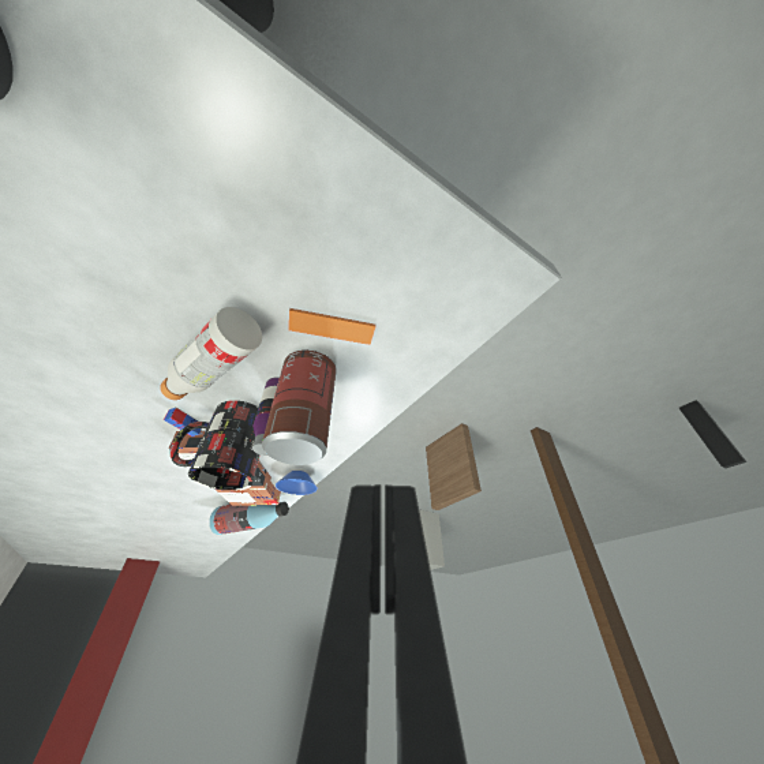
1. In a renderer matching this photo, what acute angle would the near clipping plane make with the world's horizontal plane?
50 deg.
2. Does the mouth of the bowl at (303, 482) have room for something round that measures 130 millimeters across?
No.
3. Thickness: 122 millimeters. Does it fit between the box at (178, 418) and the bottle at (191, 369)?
No.
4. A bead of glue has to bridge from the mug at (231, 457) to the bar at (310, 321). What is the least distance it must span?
168 millimeters.
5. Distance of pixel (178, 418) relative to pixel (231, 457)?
134 millimeters.
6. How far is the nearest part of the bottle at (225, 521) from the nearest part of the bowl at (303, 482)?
69 millimeters.
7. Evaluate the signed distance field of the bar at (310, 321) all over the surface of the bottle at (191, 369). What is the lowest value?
28 millimeters.
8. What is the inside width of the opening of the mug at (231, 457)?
72 millimeters.
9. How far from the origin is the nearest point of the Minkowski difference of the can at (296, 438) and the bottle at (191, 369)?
41 millimeters.
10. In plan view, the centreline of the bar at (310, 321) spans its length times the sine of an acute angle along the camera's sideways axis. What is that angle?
76 deg.
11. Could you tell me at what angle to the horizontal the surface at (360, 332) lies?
1 deg.
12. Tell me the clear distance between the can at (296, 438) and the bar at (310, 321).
25 millimeters.
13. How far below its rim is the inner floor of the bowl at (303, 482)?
21 millimeters.
